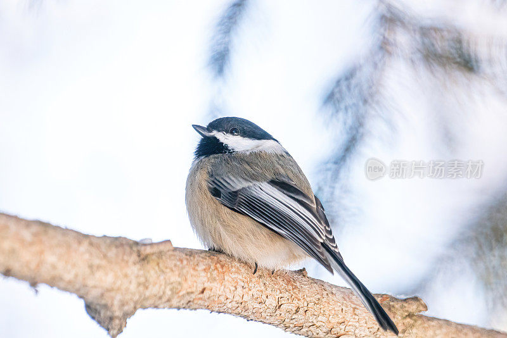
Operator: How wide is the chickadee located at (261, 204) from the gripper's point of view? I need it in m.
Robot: 0.048 m.
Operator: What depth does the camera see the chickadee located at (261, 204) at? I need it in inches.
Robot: 11.6 in.
